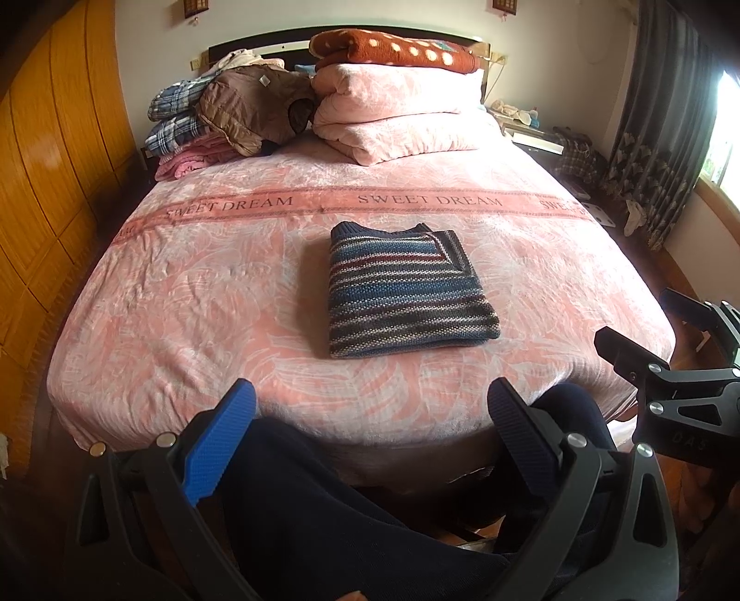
[INFO] camera depth of the point at (x=306, y=442) (centimetres): 33.0
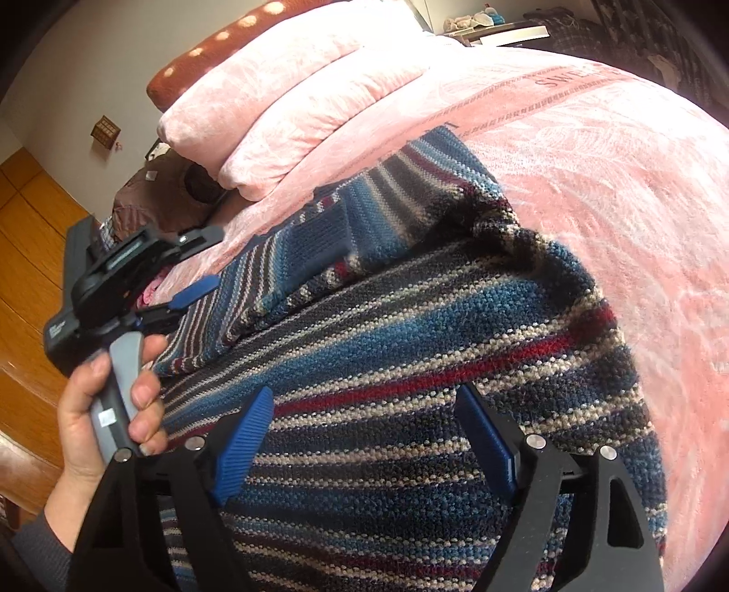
[INFO] camera depth of the point at (x=185, y=339) (centimetres): 33.5
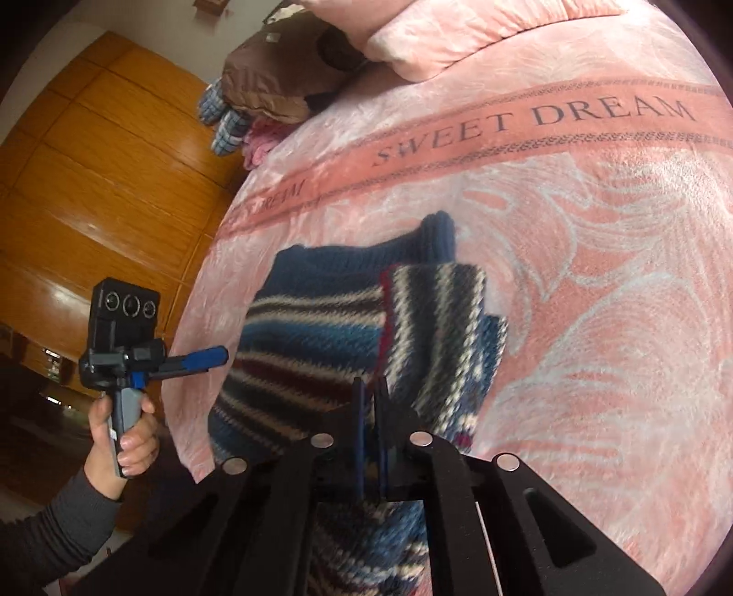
[INFO] camera depth of the point at (x=428, y=159) (centimetres): 26.7
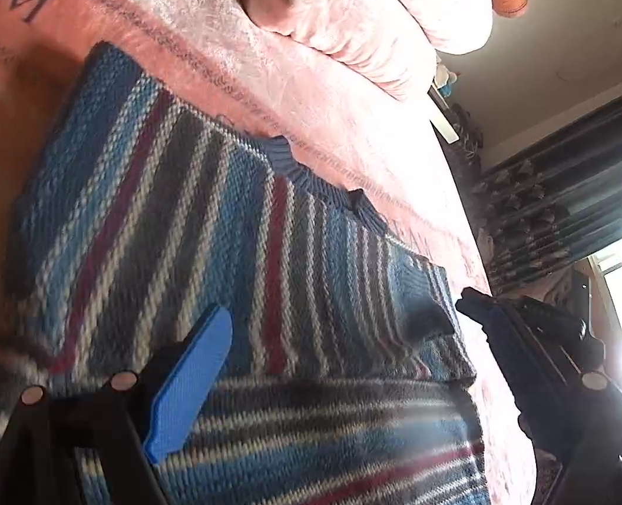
[INFO] camera depth of the point at (x=399, y=179) (centimetres): 57.8
